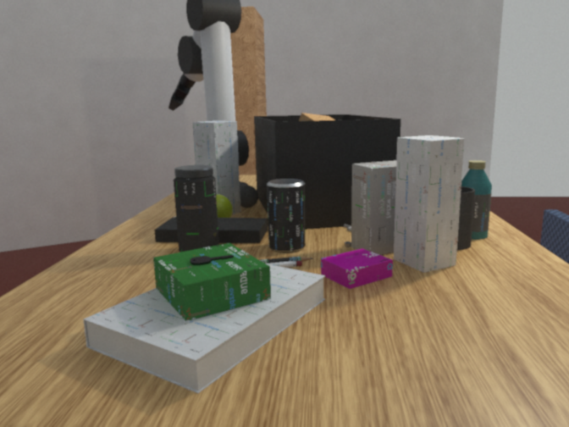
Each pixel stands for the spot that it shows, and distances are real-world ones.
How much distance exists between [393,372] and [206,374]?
0.589 ft

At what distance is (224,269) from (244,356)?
9.8 centimetres

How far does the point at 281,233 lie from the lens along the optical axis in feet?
2.661

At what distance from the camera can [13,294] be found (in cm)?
67.4

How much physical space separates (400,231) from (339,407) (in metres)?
0.396

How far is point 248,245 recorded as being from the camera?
34.38 inches

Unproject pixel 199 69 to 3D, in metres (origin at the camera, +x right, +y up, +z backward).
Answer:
(-0.230, 0.389, -1.284)

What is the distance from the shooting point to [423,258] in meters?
0.708

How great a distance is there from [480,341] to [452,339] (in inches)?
1.15

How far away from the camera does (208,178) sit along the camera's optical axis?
795mm

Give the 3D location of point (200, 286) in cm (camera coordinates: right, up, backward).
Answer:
(-8.9, -7.7, -49.9)

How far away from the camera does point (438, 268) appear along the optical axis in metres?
0.723

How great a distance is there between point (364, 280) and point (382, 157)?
0.372 m

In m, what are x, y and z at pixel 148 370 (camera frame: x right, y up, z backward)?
(-0.134, -0.155, -0.470)

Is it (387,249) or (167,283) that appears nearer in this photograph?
(167,283)

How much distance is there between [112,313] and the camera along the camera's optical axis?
52.4cm

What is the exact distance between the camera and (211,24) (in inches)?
46.73

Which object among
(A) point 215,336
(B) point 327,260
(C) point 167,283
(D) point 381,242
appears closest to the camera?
(A) point 215,336

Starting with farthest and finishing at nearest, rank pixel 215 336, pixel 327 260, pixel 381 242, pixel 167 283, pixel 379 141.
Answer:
pixel 379 141
pixel 381 242
pixel 327 260
pixel 167 283
pixel 215 336

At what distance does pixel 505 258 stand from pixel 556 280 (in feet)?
0.342

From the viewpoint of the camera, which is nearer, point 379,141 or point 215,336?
point 215,336

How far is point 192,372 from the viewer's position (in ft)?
1.422
